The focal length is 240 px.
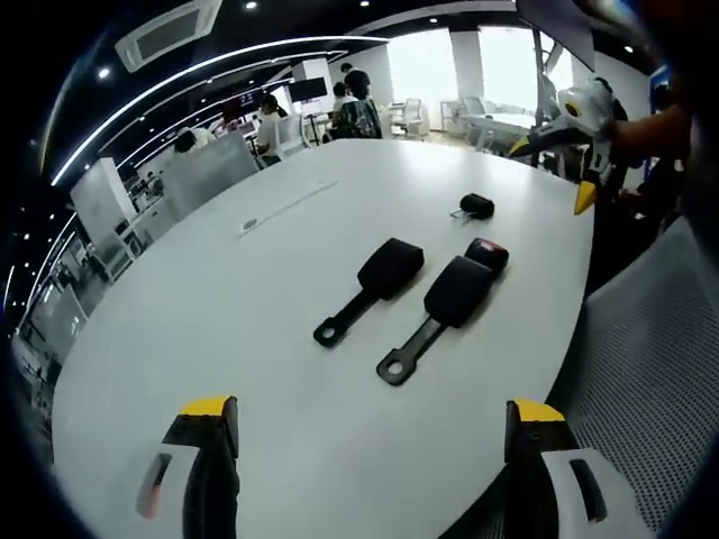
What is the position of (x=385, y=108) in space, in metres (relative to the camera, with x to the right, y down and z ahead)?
(0.233, -2.892, 3.048)

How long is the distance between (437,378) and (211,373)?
0.247 metres

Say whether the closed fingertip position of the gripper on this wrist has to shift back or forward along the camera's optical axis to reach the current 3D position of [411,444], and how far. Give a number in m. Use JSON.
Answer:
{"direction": "forward", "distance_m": 0.039}

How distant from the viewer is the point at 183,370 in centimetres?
22.6

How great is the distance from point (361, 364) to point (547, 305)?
8.34 inches

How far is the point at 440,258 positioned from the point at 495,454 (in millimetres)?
228

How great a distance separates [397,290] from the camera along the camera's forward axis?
0.263 meters

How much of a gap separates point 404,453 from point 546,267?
273mm

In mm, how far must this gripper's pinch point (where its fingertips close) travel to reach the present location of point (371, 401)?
78

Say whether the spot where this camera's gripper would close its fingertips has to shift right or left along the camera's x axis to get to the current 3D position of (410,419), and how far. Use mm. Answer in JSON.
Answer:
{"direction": "right", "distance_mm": 28}

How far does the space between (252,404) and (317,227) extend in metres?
0.294

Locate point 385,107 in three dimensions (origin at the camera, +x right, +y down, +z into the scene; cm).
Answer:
(24.0, -300.4, 313.6)

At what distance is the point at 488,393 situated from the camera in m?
0.170

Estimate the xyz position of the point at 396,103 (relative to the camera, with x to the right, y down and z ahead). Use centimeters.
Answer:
(42.4, -317.6, 320.8)

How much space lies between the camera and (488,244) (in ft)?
0.846

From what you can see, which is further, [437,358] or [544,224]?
[544,224]

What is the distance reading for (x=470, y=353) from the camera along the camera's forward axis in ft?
0.653

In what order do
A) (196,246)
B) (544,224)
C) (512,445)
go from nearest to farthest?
(512,445)
(544,224)
(196,246)

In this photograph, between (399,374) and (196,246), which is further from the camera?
(196,246)

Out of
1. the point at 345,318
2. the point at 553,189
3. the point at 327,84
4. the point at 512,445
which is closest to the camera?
the point at 512,445

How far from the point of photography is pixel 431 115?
10.616ft

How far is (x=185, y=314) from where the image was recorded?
29.6 cm

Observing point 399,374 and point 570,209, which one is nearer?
point 399,374

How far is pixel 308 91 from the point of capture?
2.795 metres

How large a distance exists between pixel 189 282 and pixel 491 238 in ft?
1.716

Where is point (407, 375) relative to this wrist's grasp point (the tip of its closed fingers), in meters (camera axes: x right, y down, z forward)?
(0.027, 0.017, 0.078)

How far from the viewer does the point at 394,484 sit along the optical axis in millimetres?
133
